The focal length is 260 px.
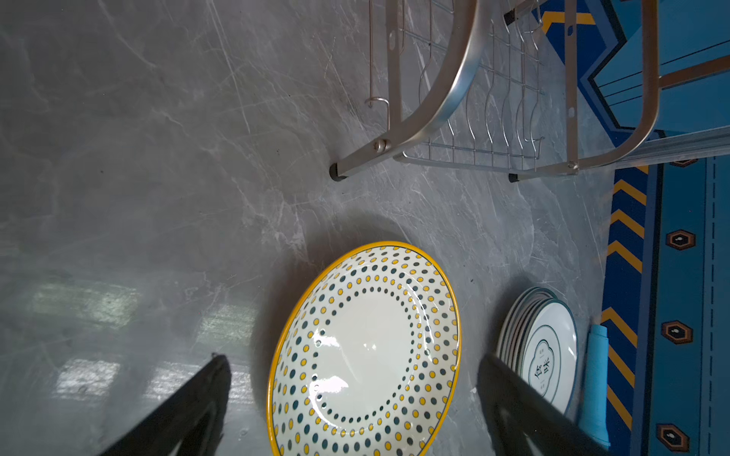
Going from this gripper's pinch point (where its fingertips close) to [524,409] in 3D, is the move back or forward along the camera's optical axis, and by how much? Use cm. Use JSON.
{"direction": "back", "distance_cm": 2.1}

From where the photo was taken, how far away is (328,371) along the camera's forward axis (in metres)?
0.23

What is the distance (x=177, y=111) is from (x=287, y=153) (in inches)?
3.07

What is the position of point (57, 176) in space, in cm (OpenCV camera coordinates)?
(-17.2, -2.5, 14.7)

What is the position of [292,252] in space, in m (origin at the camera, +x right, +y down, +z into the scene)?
(-0.054, 0.023, 0.219)

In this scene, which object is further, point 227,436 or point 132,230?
point 227,436

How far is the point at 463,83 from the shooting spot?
12.0 centimetres

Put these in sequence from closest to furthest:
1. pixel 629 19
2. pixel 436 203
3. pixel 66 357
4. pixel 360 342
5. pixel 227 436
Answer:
1. pixel 66 357
2. pixel 227 436
3. pixel 360 342
4. pixel 436 203
5. pixel 629 19

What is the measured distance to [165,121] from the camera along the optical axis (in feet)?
0.57

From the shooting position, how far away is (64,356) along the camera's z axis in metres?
0.15

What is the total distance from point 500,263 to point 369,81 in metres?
0.30

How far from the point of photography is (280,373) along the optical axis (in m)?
0.19

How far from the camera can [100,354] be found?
15.6cm

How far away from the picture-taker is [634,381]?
22.88 inches

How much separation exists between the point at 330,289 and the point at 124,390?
0.479 ft

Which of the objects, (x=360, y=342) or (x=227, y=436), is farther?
(x=360, y=342)

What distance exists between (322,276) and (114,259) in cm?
13.1

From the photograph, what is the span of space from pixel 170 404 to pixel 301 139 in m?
0.19

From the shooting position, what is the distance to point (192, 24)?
182 millimetres

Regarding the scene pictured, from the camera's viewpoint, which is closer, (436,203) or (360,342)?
(360,342)

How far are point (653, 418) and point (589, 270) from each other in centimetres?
31.3

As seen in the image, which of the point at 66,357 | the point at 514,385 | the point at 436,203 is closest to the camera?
the point at 514,385

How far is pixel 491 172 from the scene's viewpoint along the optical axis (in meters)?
0.37

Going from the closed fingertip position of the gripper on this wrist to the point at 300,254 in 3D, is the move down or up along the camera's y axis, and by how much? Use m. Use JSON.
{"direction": "up", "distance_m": 0.026}

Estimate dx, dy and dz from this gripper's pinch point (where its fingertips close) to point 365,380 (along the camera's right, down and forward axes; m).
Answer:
(0.010, 0.091, 0.153)

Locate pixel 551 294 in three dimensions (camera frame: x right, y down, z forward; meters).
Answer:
(0.306, 0.104, 0.400)

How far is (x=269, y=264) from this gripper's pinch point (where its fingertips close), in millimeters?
135
